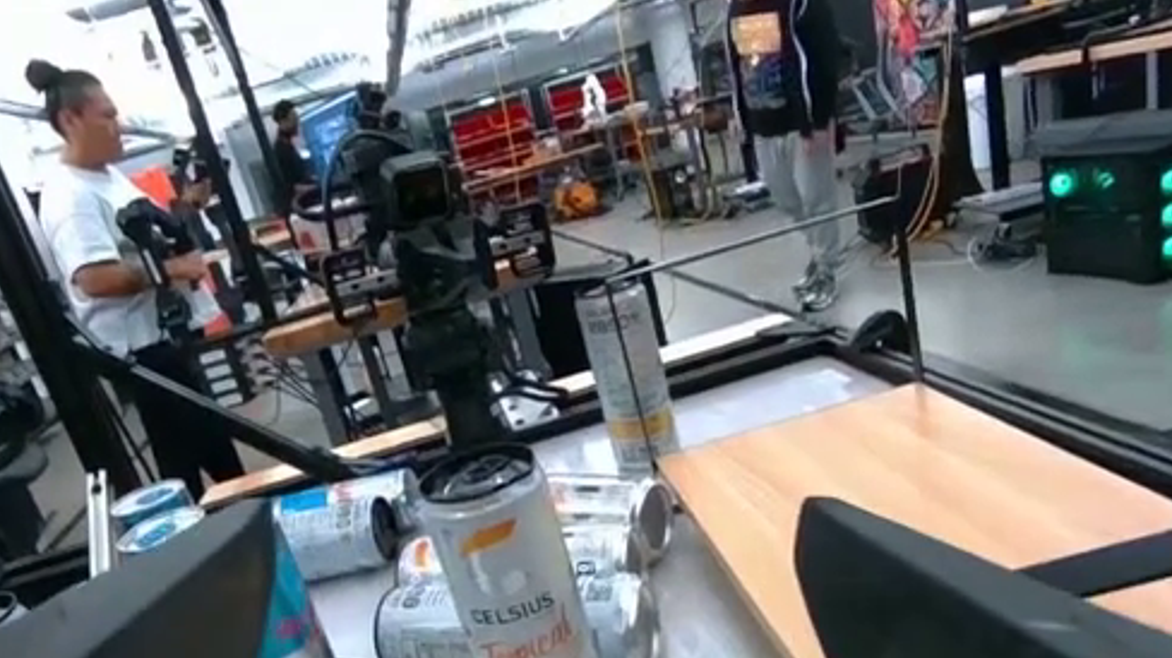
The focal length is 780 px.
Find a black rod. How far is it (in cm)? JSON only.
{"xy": [92, 433], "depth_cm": 75.1}
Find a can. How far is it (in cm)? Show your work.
Position in the image: (486, 505)
Edge pixels: (470, 633), (577, 598)
Apparent size = sqrt((577 - 470)^2 + (633 - 598)^2) = 113 px
Real size: about 5.0 cm
Depth = focal length * real size / apparent size = 780 * 5.0 / 113 = 34.5 cm
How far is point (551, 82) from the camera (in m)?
4.55
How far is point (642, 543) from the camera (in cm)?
49.4
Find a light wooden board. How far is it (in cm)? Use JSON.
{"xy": [897, 452], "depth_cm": 47.2}
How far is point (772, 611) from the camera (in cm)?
36.9
